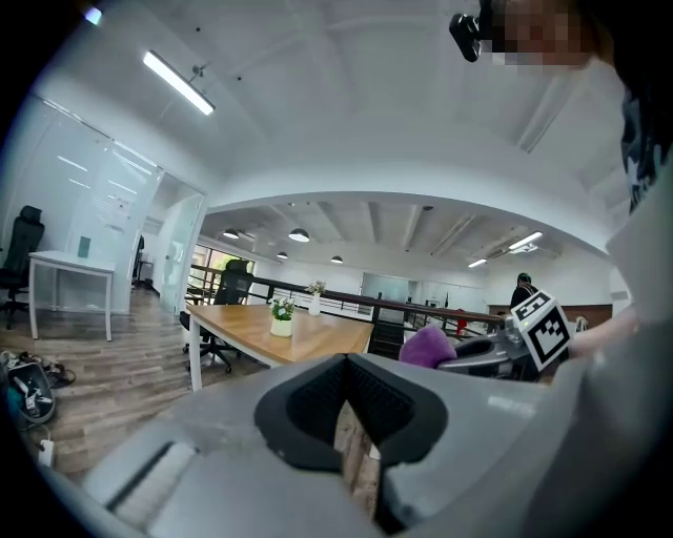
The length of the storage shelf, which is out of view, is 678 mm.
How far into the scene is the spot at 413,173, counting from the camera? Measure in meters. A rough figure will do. 1.5 m
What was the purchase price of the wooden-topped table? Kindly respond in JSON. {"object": "wooden-topped table", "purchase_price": null, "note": "The price cannot be determined from the photograph."}
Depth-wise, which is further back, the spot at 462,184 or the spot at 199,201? the spot at 199,201
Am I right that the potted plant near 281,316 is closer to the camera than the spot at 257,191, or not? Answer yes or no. yes
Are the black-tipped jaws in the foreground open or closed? The black-tipped jaws are open towards the viewer, although their far ends meet or nearly meet.
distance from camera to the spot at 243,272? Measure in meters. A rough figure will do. 1.6 m
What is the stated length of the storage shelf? The stated length of the storage shelf is 678 mm.
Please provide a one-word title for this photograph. Workspace
